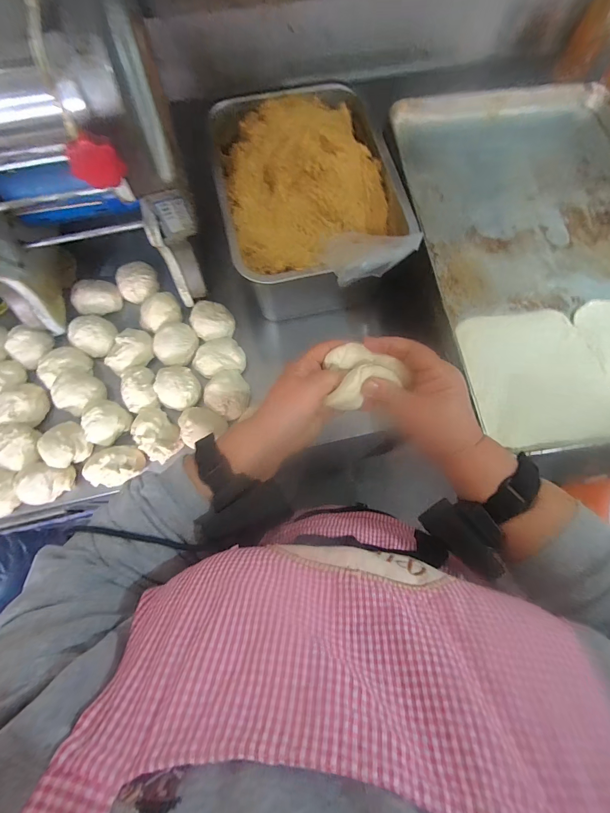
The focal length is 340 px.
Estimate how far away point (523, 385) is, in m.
0.46
